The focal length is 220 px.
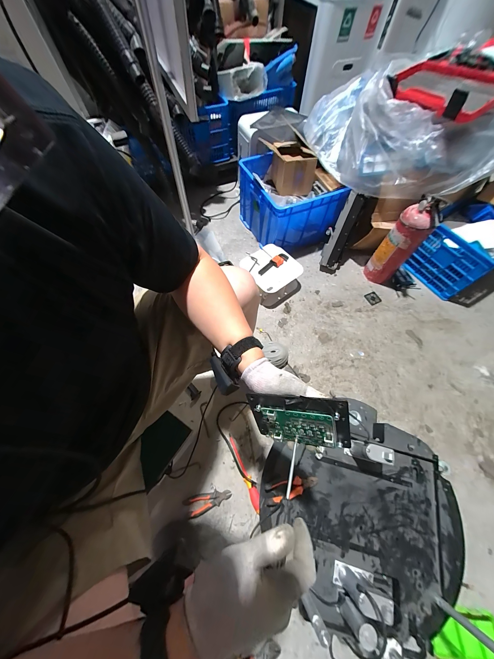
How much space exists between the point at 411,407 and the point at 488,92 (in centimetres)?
110.9

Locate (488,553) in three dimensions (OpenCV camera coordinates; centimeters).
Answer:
(74.5, 69.0, 68.7)

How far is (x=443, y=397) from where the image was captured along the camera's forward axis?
0.908 metres

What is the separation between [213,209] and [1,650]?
5.343ft

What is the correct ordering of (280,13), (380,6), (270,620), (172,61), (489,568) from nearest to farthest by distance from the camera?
(270,620), (172,61), (489,568), (380,6), (280,13)

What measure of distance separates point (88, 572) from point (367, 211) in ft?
4.487

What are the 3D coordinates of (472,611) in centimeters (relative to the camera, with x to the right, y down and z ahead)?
(62.4, 78.0, 61.7)

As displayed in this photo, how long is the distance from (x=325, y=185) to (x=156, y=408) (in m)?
1.245

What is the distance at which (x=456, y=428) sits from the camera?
85.8 centimetres

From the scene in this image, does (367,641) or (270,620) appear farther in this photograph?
(367,641)

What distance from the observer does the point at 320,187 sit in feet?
3.694

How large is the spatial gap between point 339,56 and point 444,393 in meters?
1.900

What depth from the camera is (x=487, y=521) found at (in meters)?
0.727

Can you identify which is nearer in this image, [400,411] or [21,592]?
[21,592]

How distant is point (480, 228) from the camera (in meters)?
1.014

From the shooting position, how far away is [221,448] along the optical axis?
0.806m

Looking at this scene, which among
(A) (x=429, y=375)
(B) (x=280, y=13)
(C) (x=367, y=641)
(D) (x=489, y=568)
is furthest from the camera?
(B) (x=280, y=13)

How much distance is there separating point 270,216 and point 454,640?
1.505 metres

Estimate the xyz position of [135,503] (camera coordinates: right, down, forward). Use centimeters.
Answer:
(-22.1, 34.6, 44.3)

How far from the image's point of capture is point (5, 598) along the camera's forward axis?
26.6 centimetres

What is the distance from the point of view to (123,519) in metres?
0.400

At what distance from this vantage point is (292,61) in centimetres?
125.3

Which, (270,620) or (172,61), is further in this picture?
(172,61)
